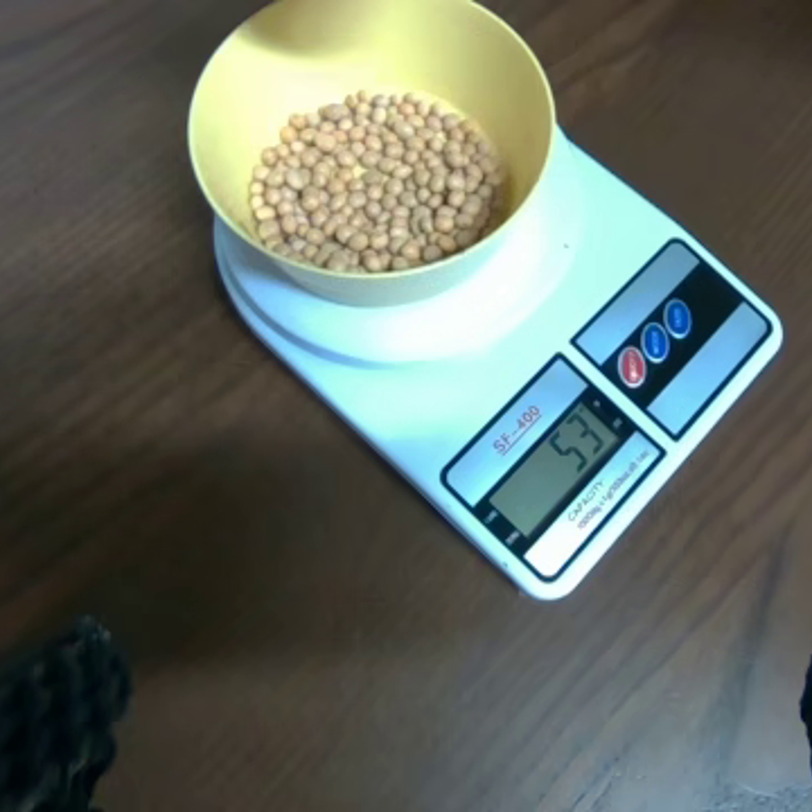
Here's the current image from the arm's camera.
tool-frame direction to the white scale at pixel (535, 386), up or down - Down.
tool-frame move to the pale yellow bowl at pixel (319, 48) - Left 57 mm, up 72 mm, forward 231 mm.
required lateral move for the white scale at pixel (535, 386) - Right.
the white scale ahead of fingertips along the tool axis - 179 mm.
